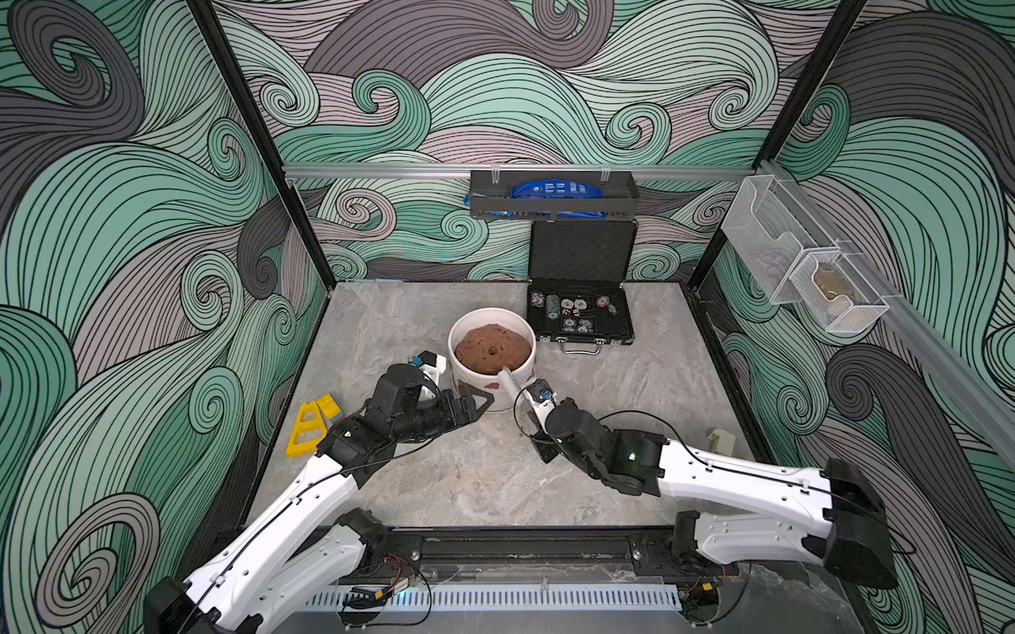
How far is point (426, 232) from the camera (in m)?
1.140
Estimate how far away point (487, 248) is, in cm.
118.2
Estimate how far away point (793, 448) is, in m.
0.874
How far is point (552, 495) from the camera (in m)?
0.825
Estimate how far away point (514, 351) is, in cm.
92.0
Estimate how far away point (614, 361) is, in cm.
104.7
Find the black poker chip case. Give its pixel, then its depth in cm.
(577, 295), 118.5 cm
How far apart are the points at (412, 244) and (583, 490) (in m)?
0.818
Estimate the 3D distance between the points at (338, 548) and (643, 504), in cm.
59.7
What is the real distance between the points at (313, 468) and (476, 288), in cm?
79.9
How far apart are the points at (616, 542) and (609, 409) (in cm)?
29.2
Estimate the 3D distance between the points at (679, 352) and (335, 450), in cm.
91.7
